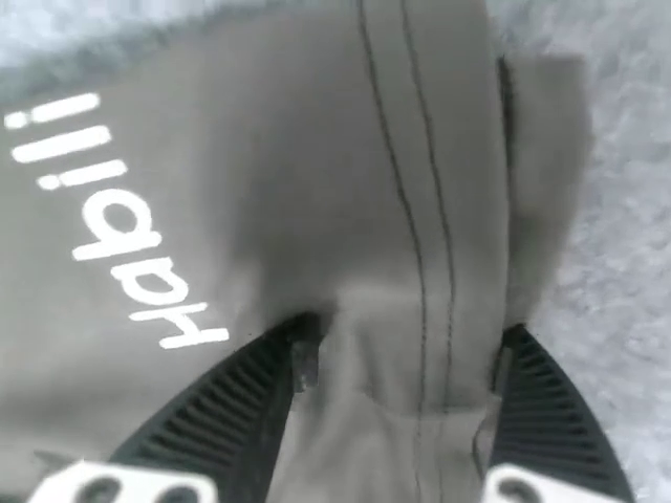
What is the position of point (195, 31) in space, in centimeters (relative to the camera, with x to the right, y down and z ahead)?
(-2.8, -4.1, 8.8)

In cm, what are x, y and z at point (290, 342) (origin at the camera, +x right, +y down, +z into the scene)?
(-1.4, 2.2, 11.7)

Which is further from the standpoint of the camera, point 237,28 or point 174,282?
point 174,282

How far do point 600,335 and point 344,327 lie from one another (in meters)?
0.066

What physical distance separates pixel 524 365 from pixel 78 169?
105mm

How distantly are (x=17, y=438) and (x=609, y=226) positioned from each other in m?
0.172

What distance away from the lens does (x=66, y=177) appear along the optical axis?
101 millimetres

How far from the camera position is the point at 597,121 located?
9.5 centimetres

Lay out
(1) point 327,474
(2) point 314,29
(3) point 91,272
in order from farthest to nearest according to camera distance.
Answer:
(1) point 327,474, (3) point 91,272, (2) point 314,29

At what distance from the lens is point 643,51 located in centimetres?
8.9

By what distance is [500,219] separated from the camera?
10.2 cm

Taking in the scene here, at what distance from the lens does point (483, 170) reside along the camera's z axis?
0.317 feet

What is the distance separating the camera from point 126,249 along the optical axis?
4.37 inches

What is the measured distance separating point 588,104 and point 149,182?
9.1 cm

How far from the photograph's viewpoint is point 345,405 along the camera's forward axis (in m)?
0.132

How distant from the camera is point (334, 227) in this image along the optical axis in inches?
4.21

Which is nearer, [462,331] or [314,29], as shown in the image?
[314,29]

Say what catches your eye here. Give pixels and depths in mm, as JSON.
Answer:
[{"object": "olive shirt", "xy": [316, 157], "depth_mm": 98}]
